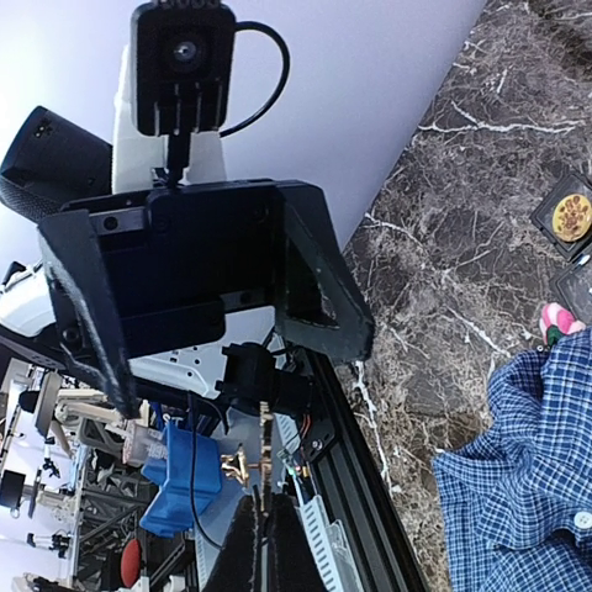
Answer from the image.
Starting from the current fingertip position, how should the arm move in the gripper frame to reach the shirt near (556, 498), in cm? Right 14.1 centimetres, down 6.8 centimetres, forward 3.6 centimetres.
